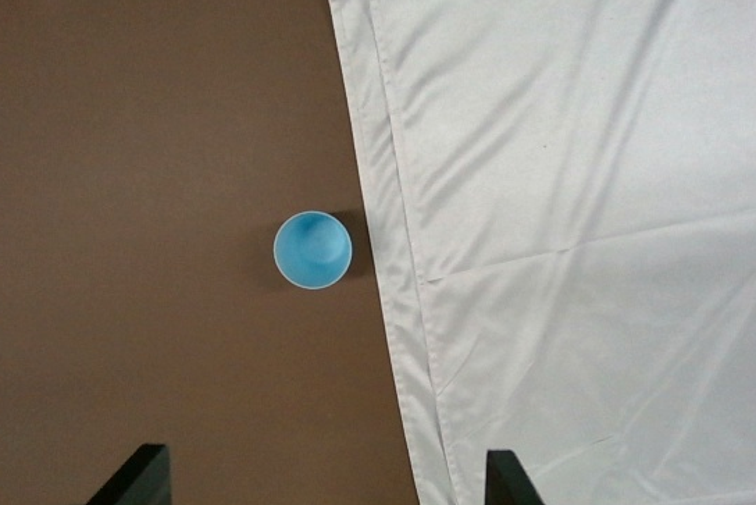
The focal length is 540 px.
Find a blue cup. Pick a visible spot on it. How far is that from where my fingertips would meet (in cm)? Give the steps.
Where the fingertips would meet: at (329, 474), depth ≈ 16.4 cm
Blue cup: at (313, 246), depth ≈ 58.6 cm
Ahead = object depth − fingertip depth = 58.6 − 16.4 = 42.2 cm
Right of the fingertips ≈ -4.3 cm
Down from the fingertips ≈ -8.8 cm
Distance = √(ahead² + right² + down²) = √(42.2² + (-4.3)² + (-8.8)²) = 43.3 cm
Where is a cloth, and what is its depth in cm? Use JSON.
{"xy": [576, 100], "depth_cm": 56.9}
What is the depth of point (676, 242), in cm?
59.0
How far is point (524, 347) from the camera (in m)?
0.616
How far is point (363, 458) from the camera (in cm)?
64.8
